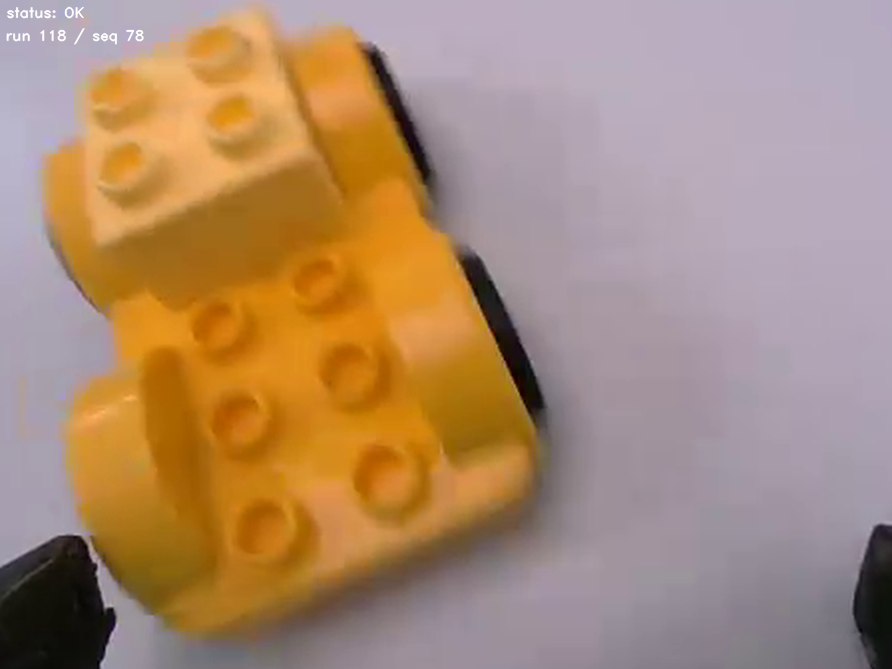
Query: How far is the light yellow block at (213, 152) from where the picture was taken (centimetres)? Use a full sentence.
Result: From the viewpoint of this photo, the light yellow block at (213, 152) is 10.8cm away.
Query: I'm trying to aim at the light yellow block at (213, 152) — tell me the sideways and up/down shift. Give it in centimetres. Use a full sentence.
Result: For the TCP to aim directly at the light yellow block at (213, 152), the required in-plane correction is 3.7cm left and 4.3cm up.
